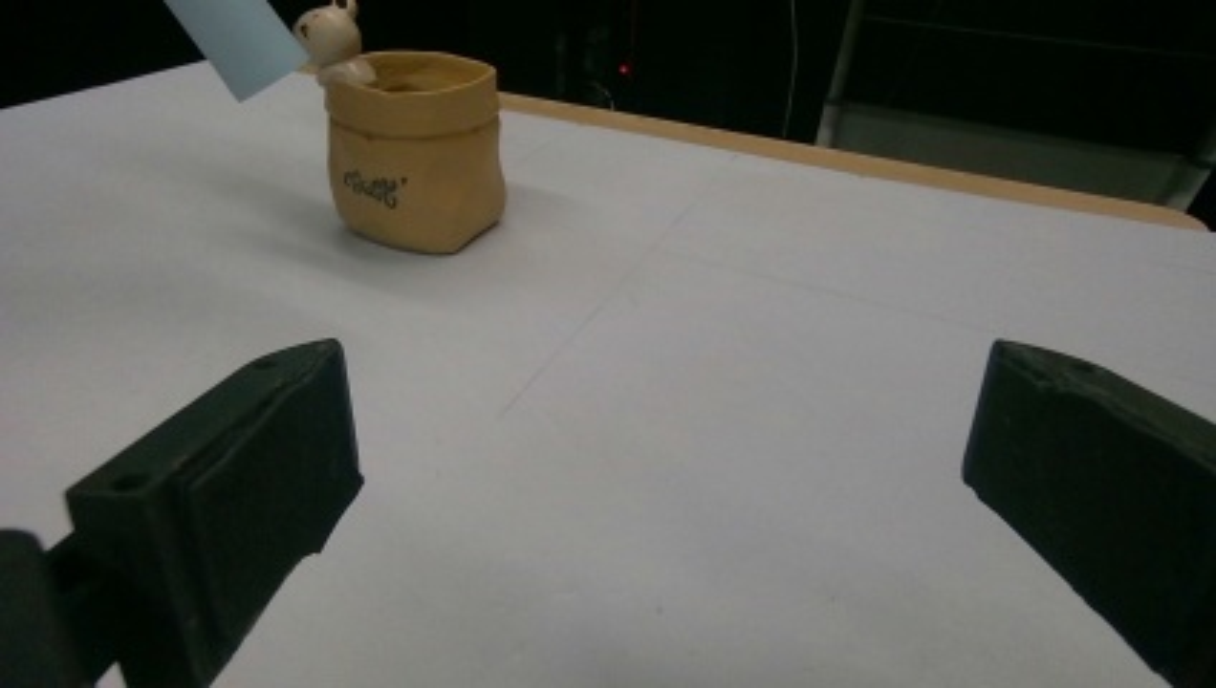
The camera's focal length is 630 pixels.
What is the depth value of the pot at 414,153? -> approx. 26.8 cm
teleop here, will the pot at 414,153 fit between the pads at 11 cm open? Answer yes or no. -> yes
